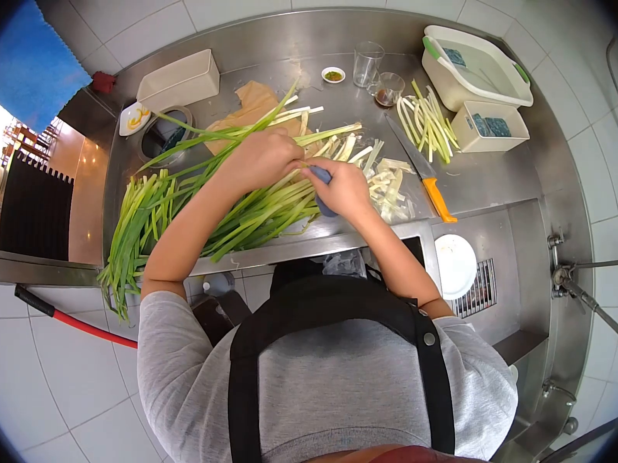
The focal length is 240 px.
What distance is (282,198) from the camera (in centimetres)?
55.8

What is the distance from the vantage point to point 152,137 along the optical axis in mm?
825

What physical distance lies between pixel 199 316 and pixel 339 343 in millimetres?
1128

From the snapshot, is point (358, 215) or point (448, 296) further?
point (448, 296)

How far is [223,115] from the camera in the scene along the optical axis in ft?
2.033

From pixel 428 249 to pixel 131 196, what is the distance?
2.723 ft

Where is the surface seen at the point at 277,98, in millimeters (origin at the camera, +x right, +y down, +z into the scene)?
(-93, -394, 621)

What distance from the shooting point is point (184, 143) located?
0.569 m

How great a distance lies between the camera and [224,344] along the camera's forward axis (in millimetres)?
240

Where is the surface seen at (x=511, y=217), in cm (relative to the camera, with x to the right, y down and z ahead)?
(86.4, -6.0, 74.1)

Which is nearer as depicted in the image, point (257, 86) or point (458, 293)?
point (257, 86)

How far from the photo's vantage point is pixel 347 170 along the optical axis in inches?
13.52

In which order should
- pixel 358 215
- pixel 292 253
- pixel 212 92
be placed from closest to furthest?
pixel 358 215 → pixel 292 253 → pixel 212 92

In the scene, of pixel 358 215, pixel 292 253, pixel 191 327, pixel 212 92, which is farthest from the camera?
pixel 212 92

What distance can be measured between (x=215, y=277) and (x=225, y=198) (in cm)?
104.6

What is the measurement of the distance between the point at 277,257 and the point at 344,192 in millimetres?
240

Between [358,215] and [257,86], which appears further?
[257,86]

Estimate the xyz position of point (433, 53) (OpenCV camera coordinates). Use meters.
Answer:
(0.348, -0.500, 0.454)

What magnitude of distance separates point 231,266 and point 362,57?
2.138 ft

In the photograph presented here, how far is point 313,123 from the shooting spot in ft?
2.009

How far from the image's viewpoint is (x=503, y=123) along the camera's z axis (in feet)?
1.785

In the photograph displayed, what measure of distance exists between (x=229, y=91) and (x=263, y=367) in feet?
2.497

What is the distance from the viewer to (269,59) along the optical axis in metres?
0.650
